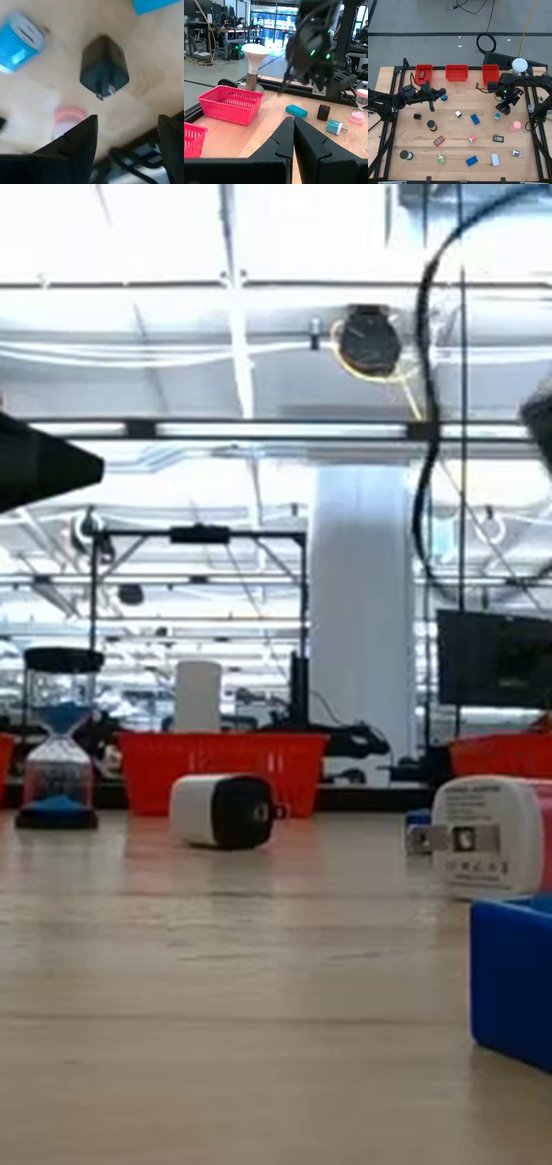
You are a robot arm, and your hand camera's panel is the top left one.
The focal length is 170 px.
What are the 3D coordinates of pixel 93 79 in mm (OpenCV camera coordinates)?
(1, -9, 127)

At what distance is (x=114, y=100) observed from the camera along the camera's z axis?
195mm

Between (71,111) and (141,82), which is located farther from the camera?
(71,111)

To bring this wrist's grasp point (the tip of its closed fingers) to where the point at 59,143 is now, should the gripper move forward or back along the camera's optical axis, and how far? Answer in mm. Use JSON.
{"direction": "back", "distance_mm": 38}

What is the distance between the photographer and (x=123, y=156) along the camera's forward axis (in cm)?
26.1

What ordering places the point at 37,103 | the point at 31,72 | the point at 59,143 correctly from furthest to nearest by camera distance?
the point at 37,103 → the point at 31,72 → the point at 59,143

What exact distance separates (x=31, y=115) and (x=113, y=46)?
139 millimetres

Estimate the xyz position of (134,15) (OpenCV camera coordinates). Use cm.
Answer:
(3.3, -6.1, 12.8)

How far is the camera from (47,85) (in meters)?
0.182

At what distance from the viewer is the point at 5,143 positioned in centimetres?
26.4

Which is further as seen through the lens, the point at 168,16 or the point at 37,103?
the point at 37,103

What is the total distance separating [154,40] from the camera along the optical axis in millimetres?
141

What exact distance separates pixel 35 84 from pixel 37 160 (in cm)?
15.1

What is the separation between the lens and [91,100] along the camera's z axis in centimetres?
19.7

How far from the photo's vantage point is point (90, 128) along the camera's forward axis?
84mm

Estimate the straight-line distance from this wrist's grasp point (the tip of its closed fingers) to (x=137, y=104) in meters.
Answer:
0.099

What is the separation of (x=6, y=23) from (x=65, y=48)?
1.81 inches

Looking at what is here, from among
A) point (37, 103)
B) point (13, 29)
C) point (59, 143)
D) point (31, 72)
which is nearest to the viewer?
point (59, 143)

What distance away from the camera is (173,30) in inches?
5.28

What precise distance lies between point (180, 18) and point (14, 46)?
0.423 ft

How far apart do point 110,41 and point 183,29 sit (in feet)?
0.211

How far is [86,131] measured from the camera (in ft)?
0.261

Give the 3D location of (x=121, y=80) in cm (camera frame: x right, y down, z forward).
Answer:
(2.4, -0.9, 12.9)

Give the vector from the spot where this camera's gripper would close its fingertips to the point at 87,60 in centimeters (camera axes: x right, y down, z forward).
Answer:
(-2.7, -4.5, 2.5)

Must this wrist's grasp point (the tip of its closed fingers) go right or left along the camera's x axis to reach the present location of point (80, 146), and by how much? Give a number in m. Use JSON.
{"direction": "left", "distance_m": 0.029}

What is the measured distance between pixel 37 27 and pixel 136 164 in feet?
0.778

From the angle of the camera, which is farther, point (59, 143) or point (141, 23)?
point (141, 23)
